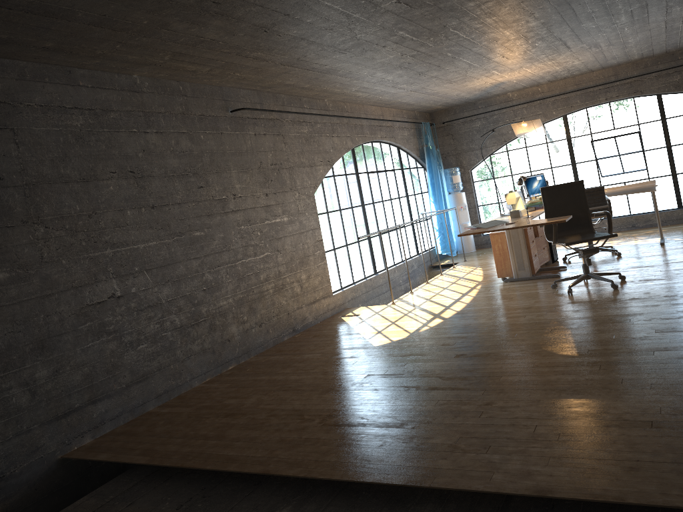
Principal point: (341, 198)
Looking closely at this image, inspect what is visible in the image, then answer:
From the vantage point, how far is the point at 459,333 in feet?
15.8

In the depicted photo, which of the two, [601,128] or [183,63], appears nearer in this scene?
[183,63]

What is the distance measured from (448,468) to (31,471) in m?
2.50

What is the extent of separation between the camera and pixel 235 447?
3.25 meters

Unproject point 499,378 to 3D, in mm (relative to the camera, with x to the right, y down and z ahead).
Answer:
(962, 1090, 3575)

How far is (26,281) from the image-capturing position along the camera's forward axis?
3627 millimetres

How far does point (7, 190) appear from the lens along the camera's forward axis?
11.9 ft

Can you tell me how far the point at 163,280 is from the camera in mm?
4565

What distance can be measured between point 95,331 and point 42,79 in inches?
68.3

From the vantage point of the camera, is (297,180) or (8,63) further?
(297,180)

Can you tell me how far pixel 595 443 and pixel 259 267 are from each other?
11.9 feet

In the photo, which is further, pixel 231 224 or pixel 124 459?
pixel 231 224

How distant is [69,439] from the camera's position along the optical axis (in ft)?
12.1

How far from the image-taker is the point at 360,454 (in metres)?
2.87

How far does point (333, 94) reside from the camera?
701 cm

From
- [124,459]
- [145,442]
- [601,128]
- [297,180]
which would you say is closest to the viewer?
[124,459]

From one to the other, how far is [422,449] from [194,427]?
1615 mm

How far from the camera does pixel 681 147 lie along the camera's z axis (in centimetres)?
1835

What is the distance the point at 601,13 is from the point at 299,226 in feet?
11.9

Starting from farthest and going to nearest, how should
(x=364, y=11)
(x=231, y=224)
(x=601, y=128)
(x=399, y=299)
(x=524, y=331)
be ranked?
(x=601, y=128) → (x=399, y=299) → (x=231, y=224) → (x=524, y=331) → (x=364, y=11)

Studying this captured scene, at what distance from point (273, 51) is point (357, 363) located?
2.53 metres

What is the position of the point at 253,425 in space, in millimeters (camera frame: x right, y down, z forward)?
(-530, 1367, 3558)

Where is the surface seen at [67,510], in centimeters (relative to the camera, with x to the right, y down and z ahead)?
(-142, 161, 304)
